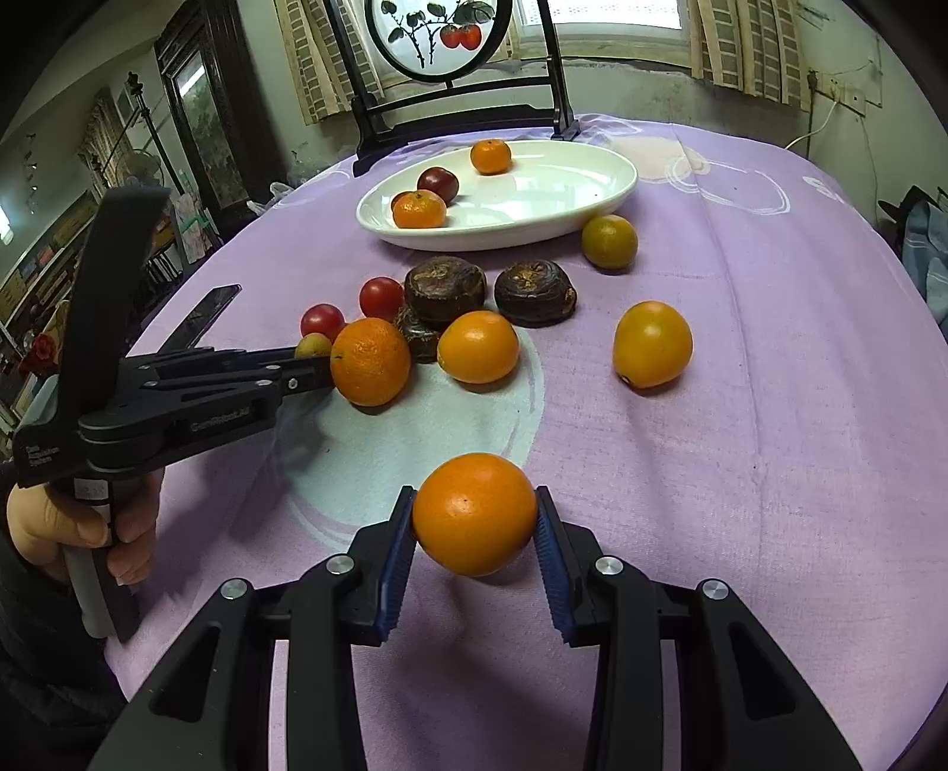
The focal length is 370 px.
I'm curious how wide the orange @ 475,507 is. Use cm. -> 3.4 cm
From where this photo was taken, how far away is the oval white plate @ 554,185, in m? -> 0.303 m
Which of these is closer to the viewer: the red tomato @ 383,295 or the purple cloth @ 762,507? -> the purple cloth
